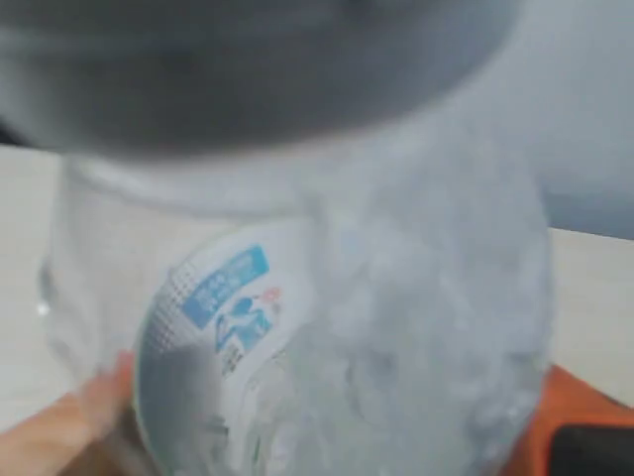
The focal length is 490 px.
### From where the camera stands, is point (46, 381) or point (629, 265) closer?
Point (46, 381)

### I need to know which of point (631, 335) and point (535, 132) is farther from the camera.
Point (535, 132)

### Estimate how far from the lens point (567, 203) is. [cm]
63.9 centimetres

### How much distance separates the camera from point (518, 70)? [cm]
53.6 centimetres

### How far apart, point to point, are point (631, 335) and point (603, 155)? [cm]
21.6 centimetres

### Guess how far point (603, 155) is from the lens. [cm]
57.9 centimetres

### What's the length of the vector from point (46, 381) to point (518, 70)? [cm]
55.2 centimetres

